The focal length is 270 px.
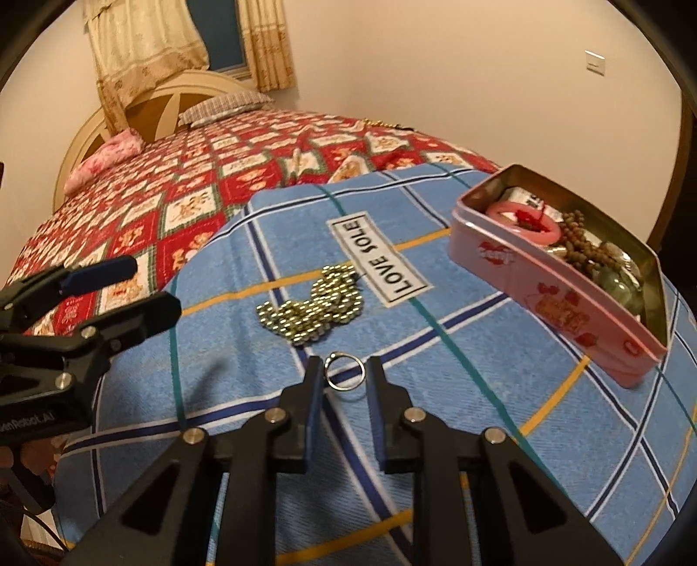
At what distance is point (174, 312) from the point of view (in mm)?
105

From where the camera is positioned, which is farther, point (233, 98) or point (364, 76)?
point (364, 76)

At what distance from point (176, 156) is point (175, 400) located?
864 mm

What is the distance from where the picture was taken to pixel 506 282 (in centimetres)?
16.2

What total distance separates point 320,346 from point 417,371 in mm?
56

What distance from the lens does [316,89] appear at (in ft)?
5.682

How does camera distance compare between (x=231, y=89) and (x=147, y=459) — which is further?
(x=231, y=89)

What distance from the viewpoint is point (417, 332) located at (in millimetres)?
152

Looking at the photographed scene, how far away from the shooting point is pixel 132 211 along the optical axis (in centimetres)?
34.0

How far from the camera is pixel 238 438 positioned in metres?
0.062

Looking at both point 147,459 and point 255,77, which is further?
point 255,77

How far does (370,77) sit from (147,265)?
1.967 meters

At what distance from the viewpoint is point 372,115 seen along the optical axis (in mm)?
1638

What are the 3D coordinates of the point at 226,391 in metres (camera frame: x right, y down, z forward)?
(-0.061, 0.051, 0.128)

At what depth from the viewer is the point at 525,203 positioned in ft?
0.750

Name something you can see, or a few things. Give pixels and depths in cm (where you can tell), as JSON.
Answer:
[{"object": "pink bangle", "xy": [523, 220]}, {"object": "gold bead chain", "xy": [312, 307]}, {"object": "open pink tin", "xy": [562, 279], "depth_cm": 12.3}, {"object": "blue plaid cloth", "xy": [438, 409]}, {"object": "small silver ring", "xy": [345, 371]}]

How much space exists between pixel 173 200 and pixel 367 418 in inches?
15.26

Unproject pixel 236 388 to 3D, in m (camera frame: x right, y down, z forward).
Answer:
(-0.056, 0.049, 0.130)
